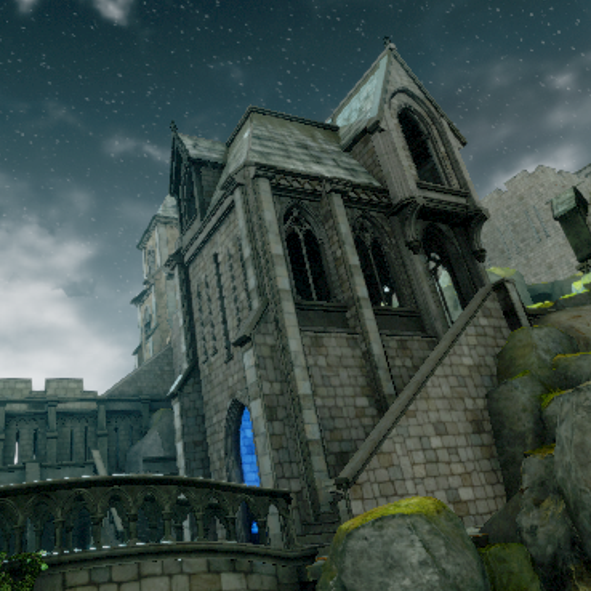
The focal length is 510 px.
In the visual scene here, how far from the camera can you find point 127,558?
29.3ft

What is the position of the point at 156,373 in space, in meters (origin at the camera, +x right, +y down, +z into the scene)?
(-9.39, 5.19, 33.27)

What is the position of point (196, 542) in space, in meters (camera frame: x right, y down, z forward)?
(-1.92, 4.60, 9.63)

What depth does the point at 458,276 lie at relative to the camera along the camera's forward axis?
23.5 m

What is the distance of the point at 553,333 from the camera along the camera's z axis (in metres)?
17.0

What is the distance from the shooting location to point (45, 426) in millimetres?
28253

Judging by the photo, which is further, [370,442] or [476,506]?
[476,506]

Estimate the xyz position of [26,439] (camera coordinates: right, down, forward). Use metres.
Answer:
(-15.34, 8.21, 27.42)

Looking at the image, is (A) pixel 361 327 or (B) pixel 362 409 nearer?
(B) pixel 362 409

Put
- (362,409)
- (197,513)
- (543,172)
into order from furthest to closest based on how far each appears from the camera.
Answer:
(543,172), (362,409), (197,513)

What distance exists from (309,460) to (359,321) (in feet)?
17.9

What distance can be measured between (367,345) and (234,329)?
4.86m

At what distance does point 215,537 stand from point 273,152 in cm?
1513

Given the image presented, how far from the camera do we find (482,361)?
17.3m

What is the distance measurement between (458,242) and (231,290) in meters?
10.7

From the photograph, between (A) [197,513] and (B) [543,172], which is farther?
(B) [543,172]

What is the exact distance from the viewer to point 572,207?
82.8ft

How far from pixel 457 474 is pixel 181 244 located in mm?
15216

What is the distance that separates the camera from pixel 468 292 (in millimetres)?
23191

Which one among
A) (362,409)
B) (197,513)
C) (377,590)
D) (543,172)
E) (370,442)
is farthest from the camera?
(543,172)

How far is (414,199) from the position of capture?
21.5 metres

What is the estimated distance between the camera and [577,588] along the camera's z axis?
866cm

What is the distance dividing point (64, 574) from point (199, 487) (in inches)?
115
